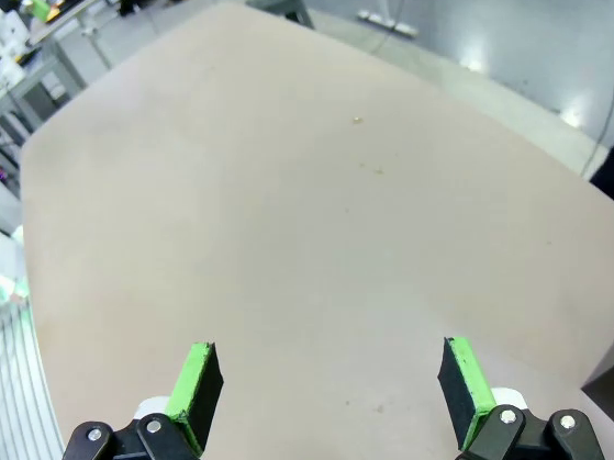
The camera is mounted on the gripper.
In this photo, of the point at 180,459 and the point at 445,123, the one closer to the camera is the point at 180,459.
In this photo, of the point at 168,442 and the point at 285,204, the one closer to the camera is the point at 168,442.
In this photo, of the point at 149,109 and the point at 335,316, the one closer to the camera is the point at 335,316.
The point at 260,226 has a depth from the camera of 0.418 metres.
